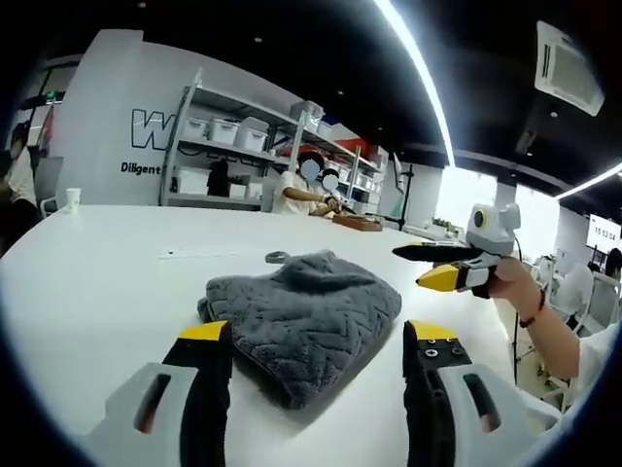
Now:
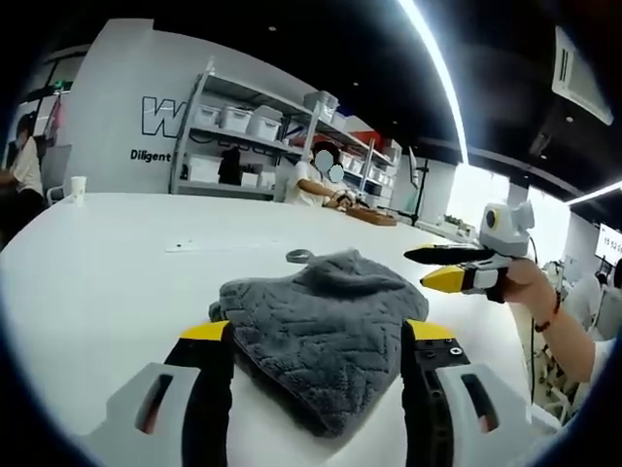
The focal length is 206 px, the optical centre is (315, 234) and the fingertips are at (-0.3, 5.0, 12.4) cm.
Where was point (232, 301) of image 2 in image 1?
[216, 293]
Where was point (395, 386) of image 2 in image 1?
[368, 371]
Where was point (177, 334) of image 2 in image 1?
[174, 333]
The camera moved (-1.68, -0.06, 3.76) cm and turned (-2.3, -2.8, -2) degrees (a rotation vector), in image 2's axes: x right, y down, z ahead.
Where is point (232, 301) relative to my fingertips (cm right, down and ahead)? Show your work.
In image 1: (216, 293)
Lens distortion: too large to triangulate
Estimated depth ≈ 18.6 cm
Right of the camera ≈ -8.2 cm
Down from the camera ≈ 6.6 cm
From the fingertips = (right, down, depth) - fingertips = (-8.2, 6.6, 18.6) - (-0.3, 5.0, 12.4) = (-7.9, 1.6, 6.2) cm
Between the fingers? no
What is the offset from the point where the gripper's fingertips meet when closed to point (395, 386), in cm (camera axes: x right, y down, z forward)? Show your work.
In image 1: (368, 371)
Lens distortion: too large to triangulate
Estimated depth ≈ 15.7 cm
Right of the camera ≈ 8.2 cm
Down from the camera ≈ 15.7 cm
From the fingertips = (right, down, depth) - fingertips = (8.2, 15.7, 15.7) - (-0.3, 5.0, 12.4) = (8.5, 10.7, 3.3) cm
Between the fingers? no
